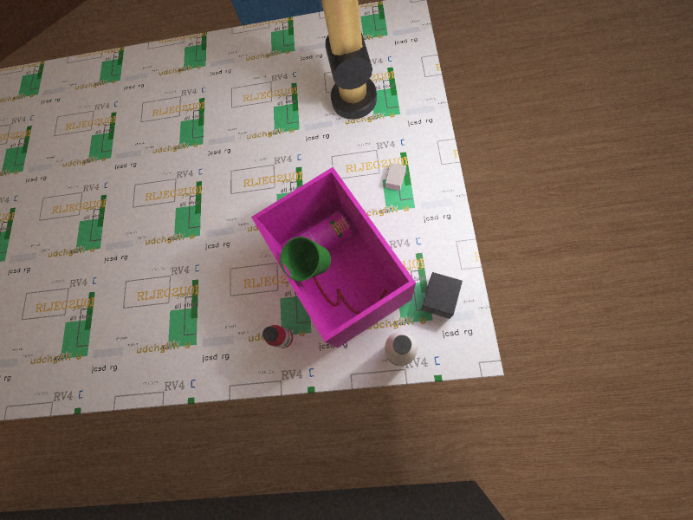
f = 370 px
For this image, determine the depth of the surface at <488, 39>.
1.845 m.

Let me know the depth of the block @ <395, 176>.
0.914 m.

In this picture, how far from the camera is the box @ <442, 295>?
0.784 m.

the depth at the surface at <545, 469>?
1.289 m.

